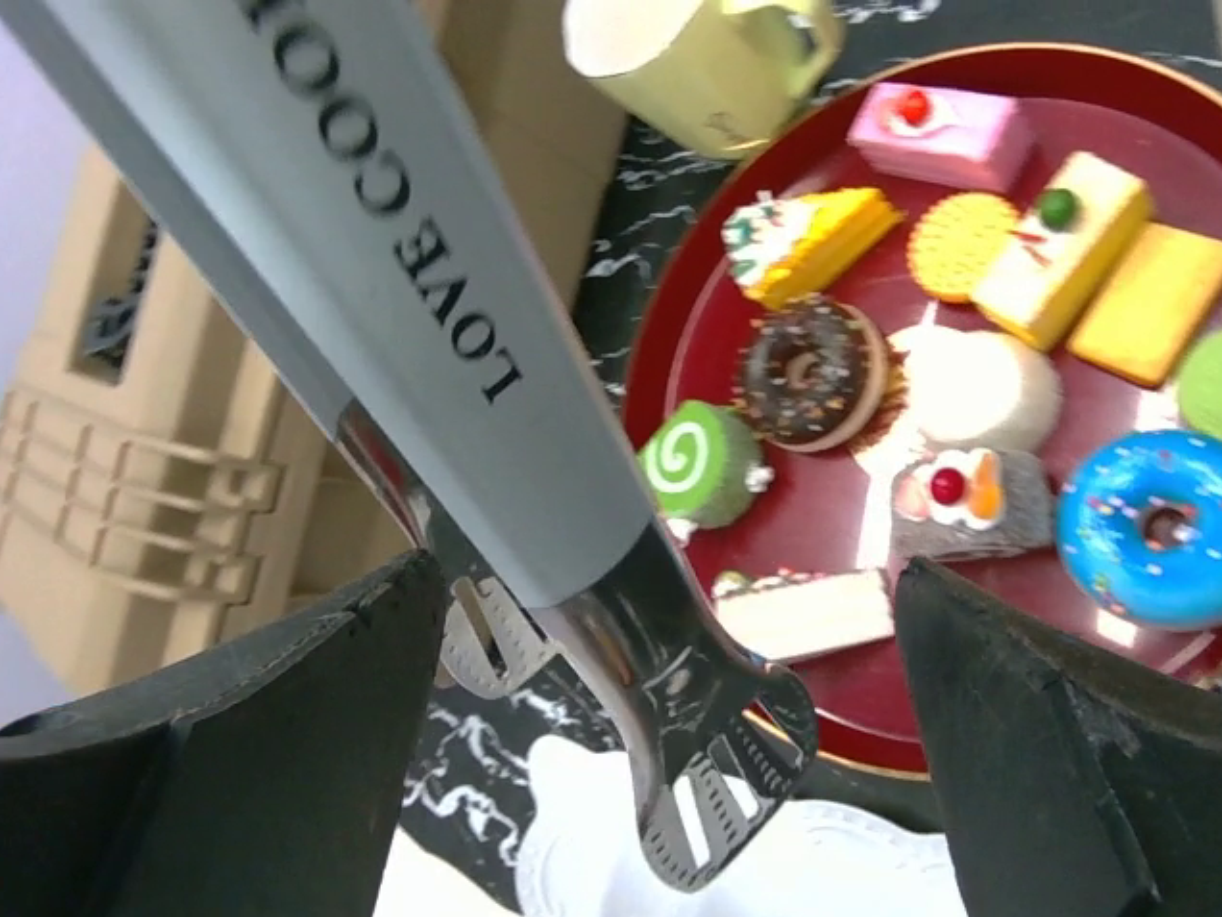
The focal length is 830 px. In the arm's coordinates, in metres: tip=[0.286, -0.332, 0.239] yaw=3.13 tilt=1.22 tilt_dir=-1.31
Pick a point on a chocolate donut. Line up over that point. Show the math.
Chocolate donut: at (811, 379)
Where the gripper would land: (1004, 631)
Gap right in the image ≈ -0.062 m
Gap up in the image ≈ 0.107 m
Image right, in the arm's axes = (cos(yaw), sin(yaw)) = (cos(3.13), sin(3.13)) = (-1.000, 0.012)
Image up, in the arm's axes = (-sin(yaw), cos(yaw)) = (-0.012, -1.000)
Move = gap right × image right + gap up × image up = -0.062 × (-1.000, 0.012) + 0.107 × (-0.012, -1.000) = (0.061, -0.108) m
New position = tip + move = (0.286, -0.332) + (0.061, -0.108) = (0.347, -0.440) m
Length of the move = √(0.061² + (-0.108)²) = 0.124 m
Already lined up (within 0.02 m)? 0.124 ≥ 0.02, so no
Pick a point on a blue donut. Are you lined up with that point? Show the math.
Blue donut: at (1173, 518)
Where the gripper would land: (1004, 631)
Gap right in the image ≈ 0.065 m
Gap up in the image ≈ 0.034 m
Image right, in the arm's axes = (cos(yaw), sin(yaw)) = (cos(3.13), sin(3.13)) = (-1.000, 0.012)
Image up, in the arm's axes = (-sin(yaw), cos(yaw)) = (-0.012, -1.000)
Move = gap right × image right + gap up × image up = 0.065 × (-1.000, 0.012) + 0.034 × (-0.012, -1.000) = (-0.065, -0.033) m
New position = tip + move = (0.286, -0.332) + (-0.065, -0.033) = (0.221, -0.365) m
Length of the move = √((-0.065)² + (-0.033)²) = 0.073 m
Lined up (within 0.02 m)? 0.073 ≥ 0.02, so no
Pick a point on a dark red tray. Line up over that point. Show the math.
Dark red tray: at (1117, 106)
Where the gripper would land: (1004, 631)
Gap right in the image ≈ 0.067 m
Gap up in the image ≈ 0.201 m
Image right, in the arm's axes = (cos(yaw), sin(yaw)) = (cos(3.13), sin(3.13)) = (-1.000, 0.012)
Image up, in the arm's axes = (-sin(yaw), cos(yaw)) = (-0.012, -1.000)
Move = gap right × image right + gap up × image up = 0.067 × (-1.000, 0.012) + 0.201 × (-0.012, -1.000) = (-0.069, -0.200) m
New position = tip + move = (0.286, -0.332) + (-0.069, -0.200) = (0.217, -0.532) m
Length of the move = √((-0.069)² + (-0.200)²) = 0.212 m
Already lined up (within 0.02 m)? 0.212 ≥ 0.02, so no
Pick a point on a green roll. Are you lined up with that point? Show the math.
Green roll: at (704, 452)
Where the gripper would land: (1004, 631)
Gap right in the image ≈ -0.116 m
Gap up in the image ≈ 0.083 m
Image right, in the arm's axes = (cos(yaw), sin(yaw)) = (cos(3.13), sin(3.13)) = (-1.000, 0.012)
Image up, in the arm's axes = (-sin(yaw), cos(yaw)) = (-0.012, -1.000)
Move = gap right × image right + gap up × image up = -0.116 × (-1.000, 0.012) + 0.083 × (-0.012, -1.000) = (0.115, -0.084) m
New position = tip + move = (0.286, -0.332) + (0.115, -0.084) = (0.401, -0.416) m
Length of the move = √(0.115² + (-0.084)²) = 0.142 m
Lined up (within 0.02 m)? 0.142 ≥ 0.02, so no
